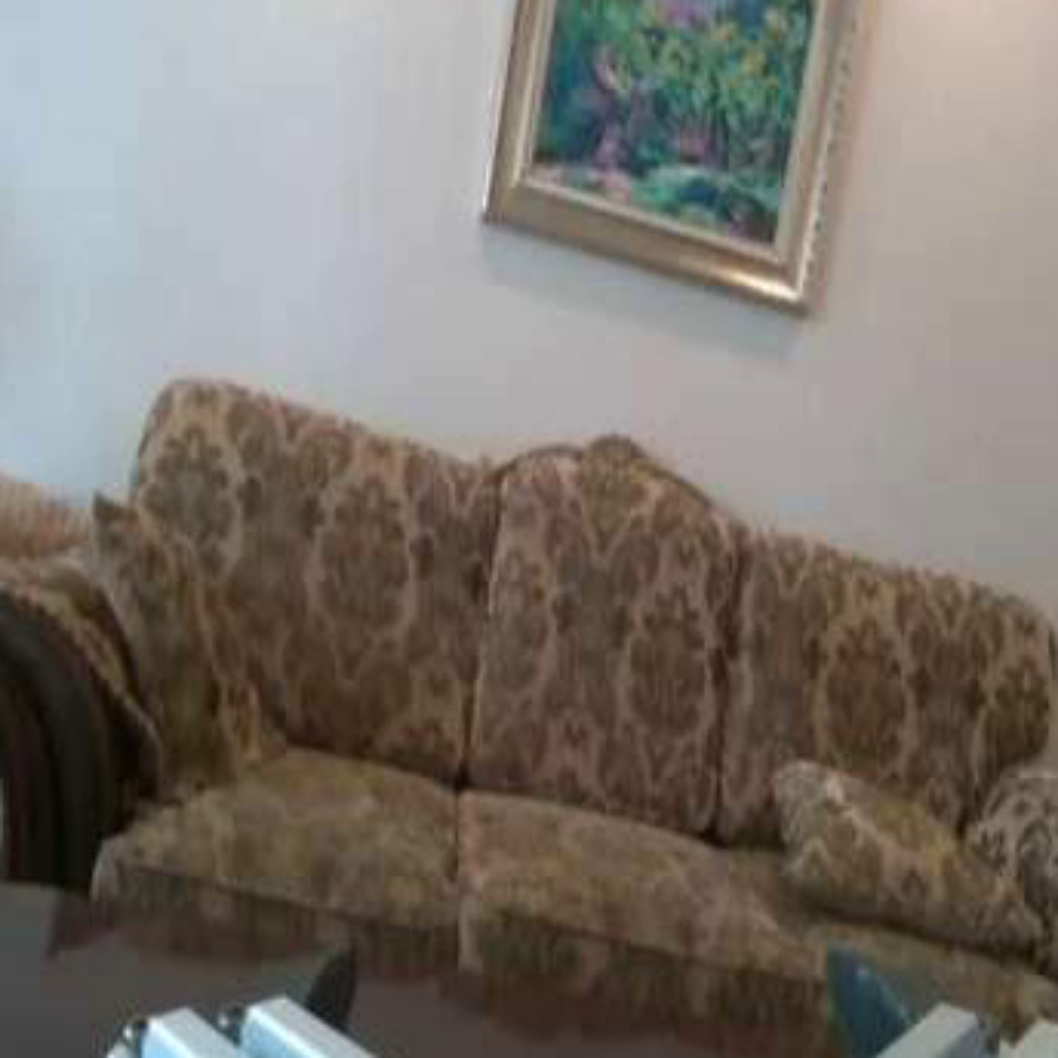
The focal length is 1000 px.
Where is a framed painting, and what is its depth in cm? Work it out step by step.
Pixel: (675, 84)
Opposite edges: (508, 65), (843, 115)
Size in the image = √((843 - 508)² + (115 - 65)²) = 339 px
True size ≈ 78.7 cm
Depth = focal length · true size / size in the image = 1000 · 78.7 / 339 = 232.2 cm
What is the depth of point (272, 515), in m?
2.01
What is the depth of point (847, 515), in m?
2.44
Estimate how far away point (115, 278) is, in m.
2.26
